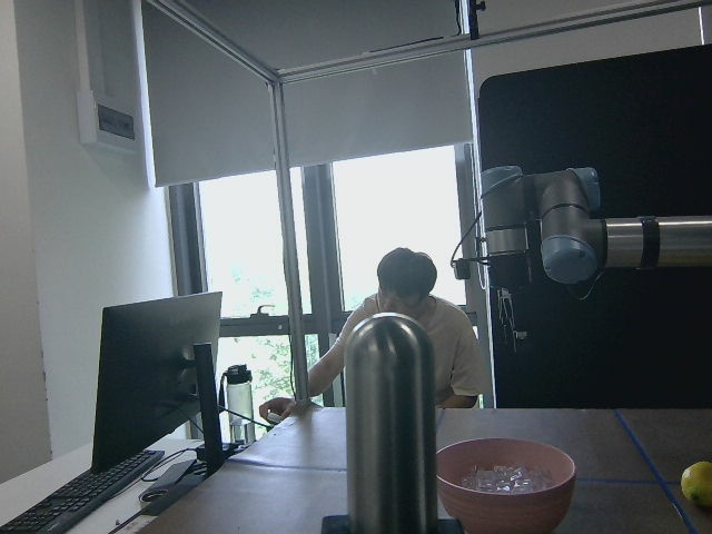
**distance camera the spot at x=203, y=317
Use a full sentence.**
From the viewpoint of this photo, the spot at x=203, y=317 is 1.36 m away.

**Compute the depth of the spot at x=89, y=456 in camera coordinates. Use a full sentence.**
The camera sees the spot at x=89, y=456 at a depth of 1.48 m.

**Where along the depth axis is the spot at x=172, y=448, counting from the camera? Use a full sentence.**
From where the picture was taken, the spot at x=172, y=448 is about 1.46 m away.

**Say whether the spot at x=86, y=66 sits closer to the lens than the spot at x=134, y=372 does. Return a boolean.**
false

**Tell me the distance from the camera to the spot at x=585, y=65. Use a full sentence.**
The picture puts the spot at x=585, y=65 at a depth of 2.18 m.

